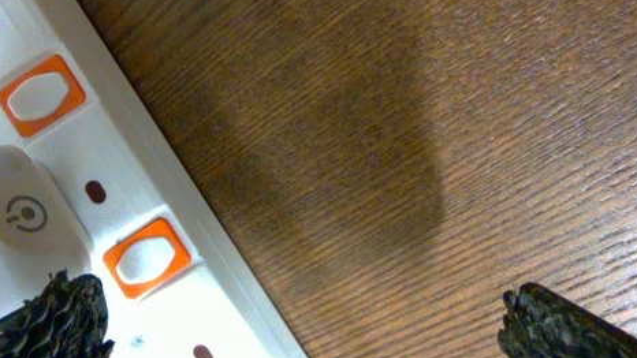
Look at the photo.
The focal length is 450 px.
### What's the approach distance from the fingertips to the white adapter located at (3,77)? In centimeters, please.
roughly 4.9 cm

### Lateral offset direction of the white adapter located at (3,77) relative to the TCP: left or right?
left

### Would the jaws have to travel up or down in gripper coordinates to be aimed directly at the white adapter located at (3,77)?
up

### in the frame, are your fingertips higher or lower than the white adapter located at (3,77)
lower

